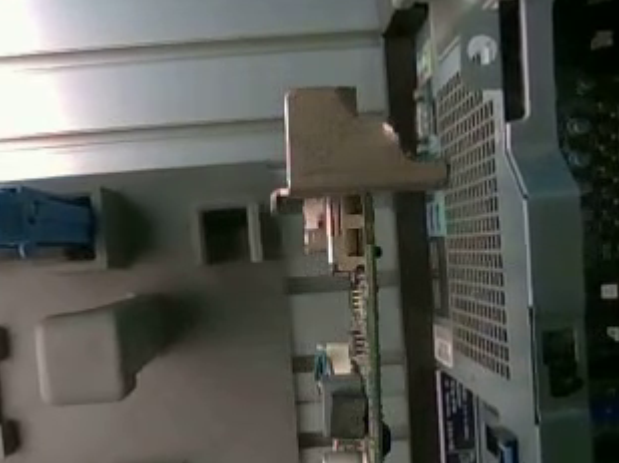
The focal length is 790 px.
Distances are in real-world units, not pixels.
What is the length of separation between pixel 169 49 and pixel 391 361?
19.0 cm

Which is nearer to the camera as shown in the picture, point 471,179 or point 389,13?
point 471,179

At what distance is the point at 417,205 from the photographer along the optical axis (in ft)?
1.26

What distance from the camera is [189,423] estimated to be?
0.39m

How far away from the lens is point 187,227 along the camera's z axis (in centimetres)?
39.1

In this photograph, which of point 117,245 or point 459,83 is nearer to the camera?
point 459,83

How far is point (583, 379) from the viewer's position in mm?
230

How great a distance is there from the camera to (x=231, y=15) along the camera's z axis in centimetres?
39.8

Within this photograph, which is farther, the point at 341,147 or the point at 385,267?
the point at 385,267

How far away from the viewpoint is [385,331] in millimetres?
394

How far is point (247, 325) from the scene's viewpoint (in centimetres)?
39.1

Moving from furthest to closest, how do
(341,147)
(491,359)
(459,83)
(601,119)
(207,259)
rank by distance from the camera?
(601,119) > (207,259) > (459,83) > (491,359) > (341,147)

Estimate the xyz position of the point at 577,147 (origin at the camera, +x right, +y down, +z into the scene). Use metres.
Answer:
(0.128, -0.039, 0.383)

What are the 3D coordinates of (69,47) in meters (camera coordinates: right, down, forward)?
(-0.118, -0.090, 0.397)

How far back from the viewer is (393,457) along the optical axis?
0.39 metres

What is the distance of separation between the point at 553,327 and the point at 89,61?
26.9cm

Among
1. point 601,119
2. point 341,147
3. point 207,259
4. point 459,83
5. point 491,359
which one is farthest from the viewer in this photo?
point 601,119

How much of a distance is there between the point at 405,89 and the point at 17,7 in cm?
19.4

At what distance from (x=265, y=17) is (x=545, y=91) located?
0.611 ft

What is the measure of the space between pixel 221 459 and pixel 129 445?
47mm

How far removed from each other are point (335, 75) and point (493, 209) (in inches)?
6.17

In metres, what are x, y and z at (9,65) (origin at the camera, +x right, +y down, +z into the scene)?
(-0.148, -0.081, 0.397)

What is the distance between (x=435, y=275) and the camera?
0.37 metres
